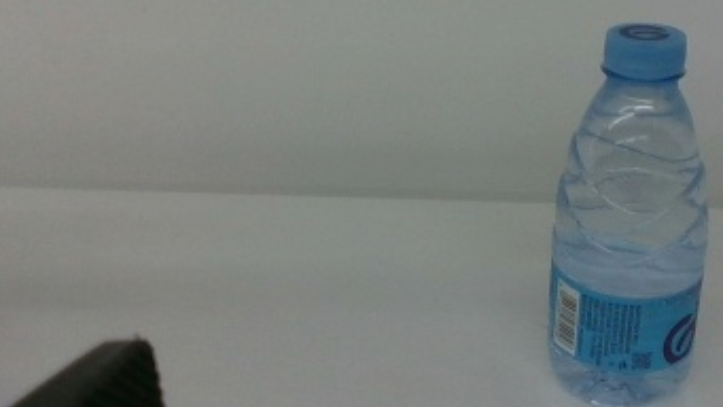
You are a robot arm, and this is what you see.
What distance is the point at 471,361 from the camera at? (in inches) 18.3
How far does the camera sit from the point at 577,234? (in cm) 37.8
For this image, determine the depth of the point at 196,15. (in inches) 25.0
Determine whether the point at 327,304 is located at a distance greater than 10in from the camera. Yes
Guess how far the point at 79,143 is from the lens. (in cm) 68.7
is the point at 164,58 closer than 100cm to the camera Yes
